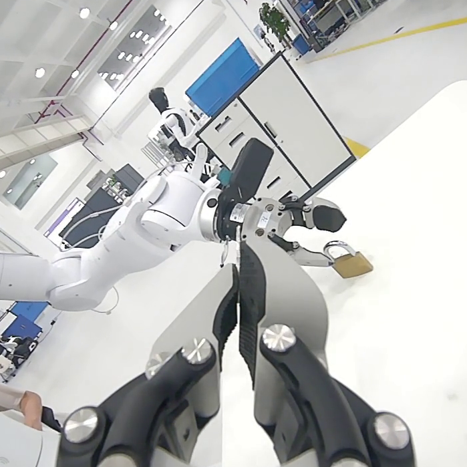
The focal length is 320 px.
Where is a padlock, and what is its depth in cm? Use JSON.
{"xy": [351, 262], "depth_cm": 40.5}
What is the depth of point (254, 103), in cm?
206.7
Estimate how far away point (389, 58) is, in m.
3.082
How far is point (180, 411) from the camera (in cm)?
7.7
